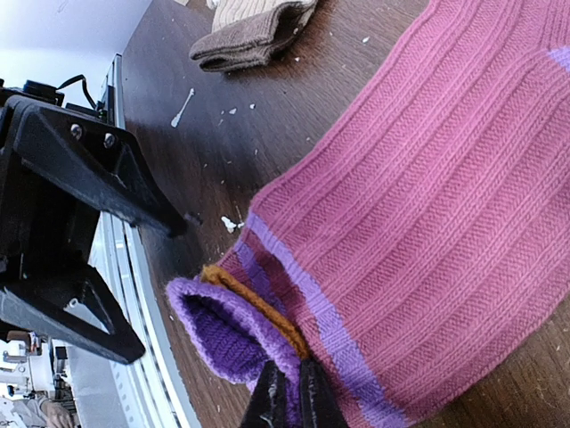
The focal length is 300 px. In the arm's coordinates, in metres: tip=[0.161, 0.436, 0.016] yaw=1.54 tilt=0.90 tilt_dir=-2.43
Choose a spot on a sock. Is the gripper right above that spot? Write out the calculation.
Sock: pixel (411, 245)
Spot straight below the gripper: (304, 371)
Error right in the picture ≈ 0.040 m
Error up in the picture ≈ 0.041 m
Picture right, in the arm's axes = (cos(yaw), sin(yaw)) = (cos(1.54), sin(1.54)) = (0.031, 1.000)
Picture up, in the arm's axes = (-sin(yaw), cos(yaw)) = (-1.000, 0.031)
Move = error right * picture right + error up * picture up = 0.040 * (0.031, 1.000) + 0.041 * (-1.000, 0.031) = (-0.040, 0.041) m
New position = tip + move = (0.161, 0.436) + (-0.040, 0.041) = (0.121, 0.477) m
Length of the move = sqrt((-0.040)^2 + 0.041^2) = 0.057 m
Lined up (within 0.02 m)? 0.057 >= 0.02, so no
